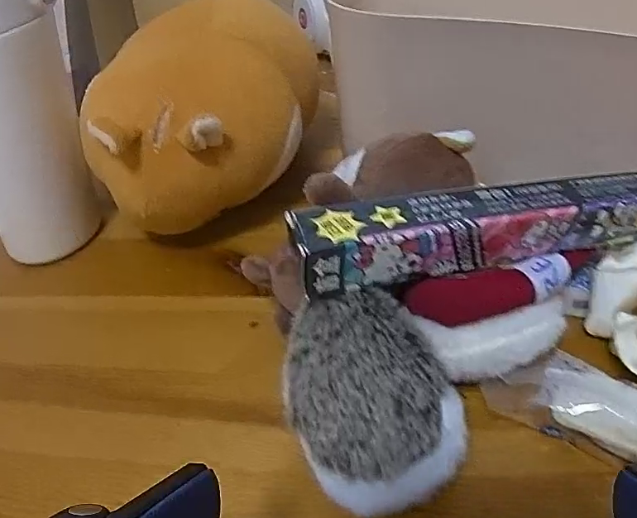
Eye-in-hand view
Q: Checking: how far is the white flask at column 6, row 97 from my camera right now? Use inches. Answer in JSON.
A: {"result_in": 10.7}
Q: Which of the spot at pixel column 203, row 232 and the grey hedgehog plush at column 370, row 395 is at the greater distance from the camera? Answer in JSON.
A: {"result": "spot at pixel column 203, row 232"}
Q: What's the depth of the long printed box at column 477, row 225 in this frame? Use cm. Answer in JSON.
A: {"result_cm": 21.8}
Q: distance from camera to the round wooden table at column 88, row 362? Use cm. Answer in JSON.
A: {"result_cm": 27.2}
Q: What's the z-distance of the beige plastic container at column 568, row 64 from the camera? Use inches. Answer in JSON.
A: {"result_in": 10.2}
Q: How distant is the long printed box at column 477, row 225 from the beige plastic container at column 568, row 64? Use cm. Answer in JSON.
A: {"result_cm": 10.6}
